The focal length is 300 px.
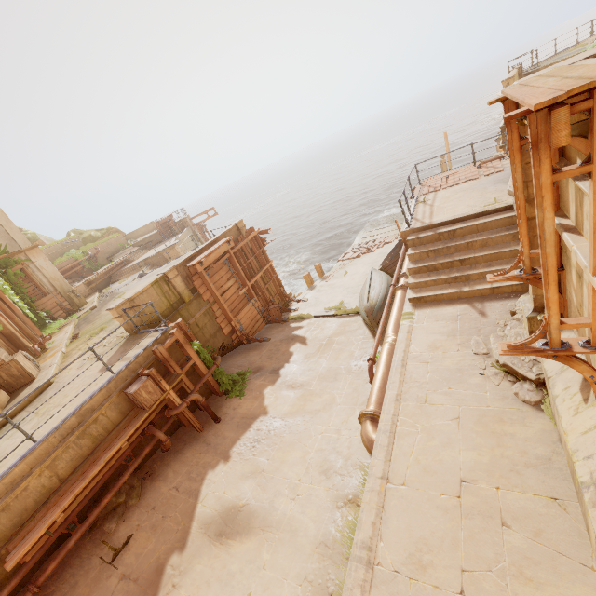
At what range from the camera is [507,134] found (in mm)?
3932

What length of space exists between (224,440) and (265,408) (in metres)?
1.51

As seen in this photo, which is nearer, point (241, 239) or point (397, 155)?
point (241, 239)

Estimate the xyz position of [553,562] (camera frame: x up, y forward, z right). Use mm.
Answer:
(-3037, 3416, 2930)

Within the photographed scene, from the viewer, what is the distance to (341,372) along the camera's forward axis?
33.0ft

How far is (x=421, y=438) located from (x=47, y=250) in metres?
31.7

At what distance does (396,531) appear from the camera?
4.27m

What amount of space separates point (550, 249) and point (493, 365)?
12.0 ft

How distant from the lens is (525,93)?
9.55ft

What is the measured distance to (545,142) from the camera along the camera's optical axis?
2.51m

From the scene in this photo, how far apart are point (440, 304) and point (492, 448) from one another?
165 inches

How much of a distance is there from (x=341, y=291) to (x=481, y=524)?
13.4m

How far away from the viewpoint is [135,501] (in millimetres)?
7289

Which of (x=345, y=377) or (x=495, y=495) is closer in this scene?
(x=495, y=495)

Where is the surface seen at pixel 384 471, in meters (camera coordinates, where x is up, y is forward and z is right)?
(-2.92, 5.01, 1.45)

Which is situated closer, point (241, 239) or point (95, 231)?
point (241, 239)

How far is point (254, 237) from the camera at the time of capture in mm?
16391

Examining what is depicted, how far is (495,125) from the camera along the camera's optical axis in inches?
2104

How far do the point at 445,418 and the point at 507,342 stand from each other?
2.23 metres

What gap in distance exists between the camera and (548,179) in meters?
2.63

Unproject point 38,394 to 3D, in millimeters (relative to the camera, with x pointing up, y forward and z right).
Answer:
(-2979, 9211, -8016)

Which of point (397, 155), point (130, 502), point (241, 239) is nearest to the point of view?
point (130, 502)

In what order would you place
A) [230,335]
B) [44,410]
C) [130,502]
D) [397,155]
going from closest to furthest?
[130,502]
[44,410]
[230,335]
[397,155]
